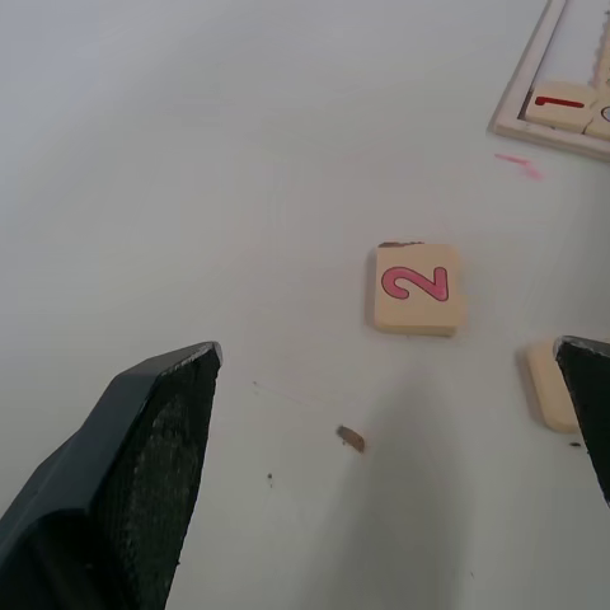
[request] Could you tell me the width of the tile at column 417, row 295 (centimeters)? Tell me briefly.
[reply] The breadth of the tile at column 417, row 295 is about 2.6 cm.
